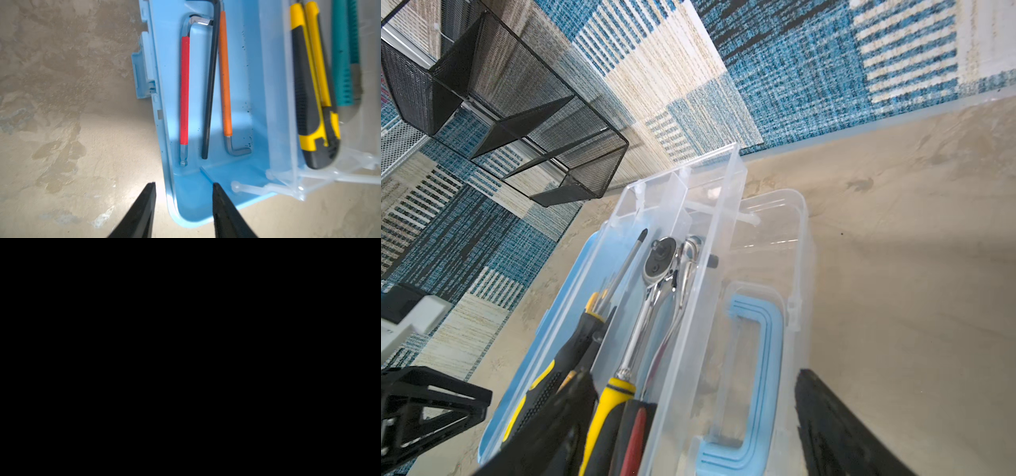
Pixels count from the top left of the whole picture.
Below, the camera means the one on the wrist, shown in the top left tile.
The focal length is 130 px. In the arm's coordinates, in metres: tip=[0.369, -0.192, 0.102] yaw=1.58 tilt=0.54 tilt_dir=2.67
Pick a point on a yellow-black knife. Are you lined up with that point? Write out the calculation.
Yellow-black knife: pixel (309, 103)
Going straight down, the gripper lands at: (164, 157)
Offset right in the image: about 0.118 m
Offset up in the image: about 0.060 m
Image right, in the arm's axes = (cos(yaw), sin(yaw)) = (cos(1.58), sin(1.58)) = (-0.009, 1.000)
Image up, in the arm's axes = (-sin(yaw), cos(yaw)) = (-1.000, -0.009)
Move = offset right * image right + offset up * image up = 0.118 * (-0.009, 1.000) + 0.060 * (-1.000, -0.009) = (-0.061, 0.117) m
New position = tip + move = (0.369, -0.192) + (-0.061, 0.117) = (0.308, -0.075) m
Distance to move = sqrt((-0.061)^2 + 0.117^2) = 0.132 m
Lined up (within 0.02 m)? 0.132 >= 0.02, so no
